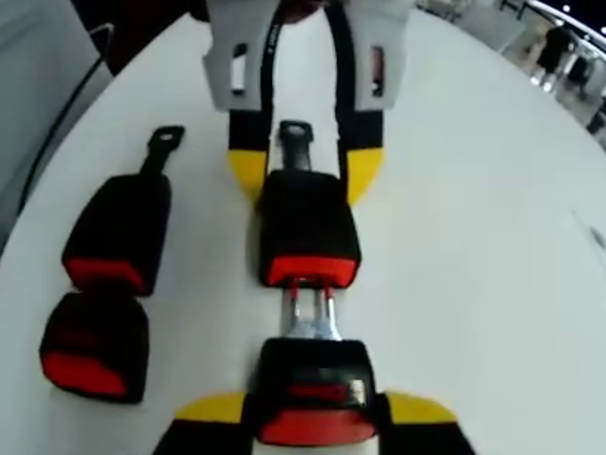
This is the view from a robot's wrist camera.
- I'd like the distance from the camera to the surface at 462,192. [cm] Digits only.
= 25.5
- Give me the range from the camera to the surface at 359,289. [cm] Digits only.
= 17.5
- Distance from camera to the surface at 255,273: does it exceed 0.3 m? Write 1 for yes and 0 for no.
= 0
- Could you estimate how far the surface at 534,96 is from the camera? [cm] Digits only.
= 66.9
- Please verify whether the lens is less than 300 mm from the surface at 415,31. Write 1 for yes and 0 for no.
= 0
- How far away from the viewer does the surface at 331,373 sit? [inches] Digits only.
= 4.4
